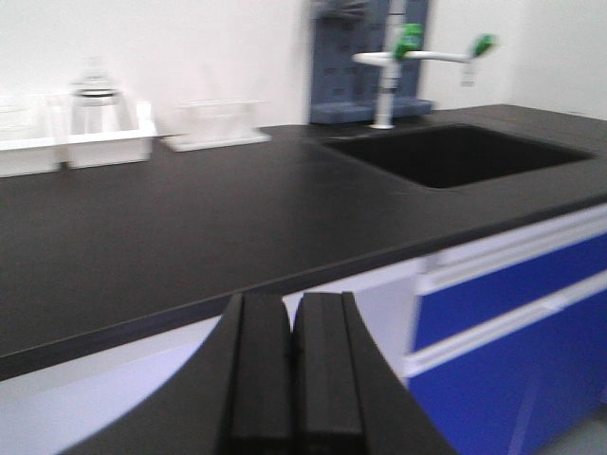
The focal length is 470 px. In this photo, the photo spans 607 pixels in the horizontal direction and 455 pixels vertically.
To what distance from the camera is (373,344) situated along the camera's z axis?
0.100 m

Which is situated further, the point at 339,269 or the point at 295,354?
the point at 339,269

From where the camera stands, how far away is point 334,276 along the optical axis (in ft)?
1.753

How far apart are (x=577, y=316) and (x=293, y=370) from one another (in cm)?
104.5

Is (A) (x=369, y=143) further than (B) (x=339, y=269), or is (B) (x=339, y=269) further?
(A) (x=369, y=143)

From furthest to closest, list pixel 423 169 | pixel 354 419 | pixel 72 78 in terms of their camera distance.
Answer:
pixel 423 169
pixel 72 78
pixel 354 419

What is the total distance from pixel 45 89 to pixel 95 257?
582 millimetres

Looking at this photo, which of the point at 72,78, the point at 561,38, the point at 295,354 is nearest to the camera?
the point at 295,354

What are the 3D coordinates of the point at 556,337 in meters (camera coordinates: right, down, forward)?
(0.517, 0.263, 0.924)

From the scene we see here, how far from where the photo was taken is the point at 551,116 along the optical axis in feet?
4.538

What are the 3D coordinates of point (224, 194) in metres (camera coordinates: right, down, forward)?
(-0.110, -0.015, 0.759)

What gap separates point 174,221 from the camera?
2.138ft

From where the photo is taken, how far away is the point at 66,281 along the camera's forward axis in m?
0.501

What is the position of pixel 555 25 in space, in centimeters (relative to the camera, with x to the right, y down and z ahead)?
(78.8, -53.7, 141.5)

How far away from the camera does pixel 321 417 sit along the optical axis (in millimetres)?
77

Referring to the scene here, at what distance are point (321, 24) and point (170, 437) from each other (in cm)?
123.7

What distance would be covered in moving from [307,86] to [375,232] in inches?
29.69

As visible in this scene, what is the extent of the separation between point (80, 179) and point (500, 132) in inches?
37.76

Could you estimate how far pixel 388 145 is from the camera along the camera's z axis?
1198 mm

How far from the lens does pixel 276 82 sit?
4.055ft

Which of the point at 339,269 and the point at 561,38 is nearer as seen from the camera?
the point at 339,269

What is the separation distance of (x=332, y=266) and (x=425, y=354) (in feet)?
0.905

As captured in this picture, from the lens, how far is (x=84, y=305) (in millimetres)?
457
